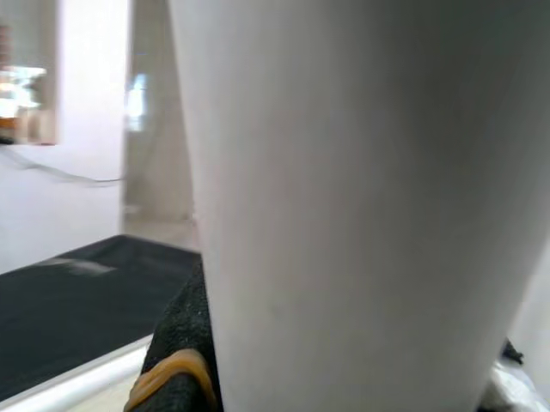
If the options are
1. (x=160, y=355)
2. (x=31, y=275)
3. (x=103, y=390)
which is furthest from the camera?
(x=31, y=275)

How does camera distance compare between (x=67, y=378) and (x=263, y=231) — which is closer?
(x=263, y=231)

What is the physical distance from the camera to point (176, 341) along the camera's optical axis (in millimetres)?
65

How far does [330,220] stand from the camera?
49 mm

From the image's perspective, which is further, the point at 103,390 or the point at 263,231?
the point at 103,390

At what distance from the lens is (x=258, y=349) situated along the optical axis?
0.200 feet

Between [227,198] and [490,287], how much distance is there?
4.5 centimetres

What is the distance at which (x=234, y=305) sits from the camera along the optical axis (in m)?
0.06

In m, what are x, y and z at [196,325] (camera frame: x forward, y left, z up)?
(0.067, 0.016, -0.024)

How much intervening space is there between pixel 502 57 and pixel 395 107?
0.047ft

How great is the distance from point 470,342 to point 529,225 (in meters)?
0.02

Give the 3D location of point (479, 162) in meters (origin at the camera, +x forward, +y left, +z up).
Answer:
(0.047, -0.028, 0.005)

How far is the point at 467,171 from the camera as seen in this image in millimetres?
47

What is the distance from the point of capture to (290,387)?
61 mm

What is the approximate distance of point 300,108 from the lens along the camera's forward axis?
4.7cm

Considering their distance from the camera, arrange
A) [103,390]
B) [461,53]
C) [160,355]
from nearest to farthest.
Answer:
[461,53] → [160,355] → [103,390]

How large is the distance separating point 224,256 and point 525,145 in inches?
1.90

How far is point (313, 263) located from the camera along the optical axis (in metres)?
0.05

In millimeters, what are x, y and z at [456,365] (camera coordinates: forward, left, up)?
(60, -31, -28)

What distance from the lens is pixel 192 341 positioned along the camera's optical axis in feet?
0.22

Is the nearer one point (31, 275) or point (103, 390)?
point (103, 390)

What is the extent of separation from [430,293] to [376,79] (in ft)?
0.11
